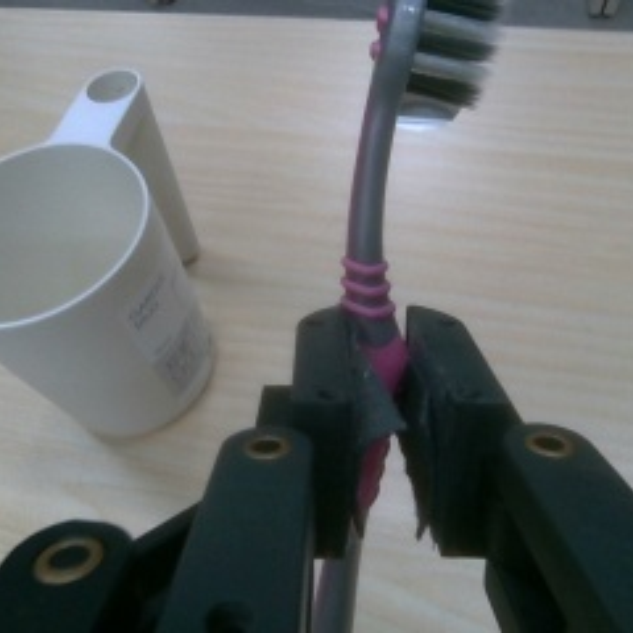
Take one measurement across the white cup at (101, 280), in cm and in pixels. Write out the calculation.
True size ≈ 11.2 cm
Edges: (5, 157), (194, 398)
Size in pixels = √((194 − 5)² + (398 − 157)²) = 306 px
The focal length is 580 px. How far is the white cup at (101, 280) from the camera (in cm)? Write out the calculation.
Depth = focal length × true size ÷ size in pixels = 580 × 11.2 ÷ 306 = 21.2 cm
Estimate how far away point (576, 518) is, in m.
0.058
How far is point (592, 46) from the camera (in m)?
0.355
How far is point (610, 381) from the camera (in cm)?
23.5
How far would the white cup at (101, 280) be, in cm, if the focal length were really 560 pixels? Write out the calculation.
Depth = focal length × true size ÷ size in pixels = 560 × 11.2 ÷ 306 = 20.5 cm
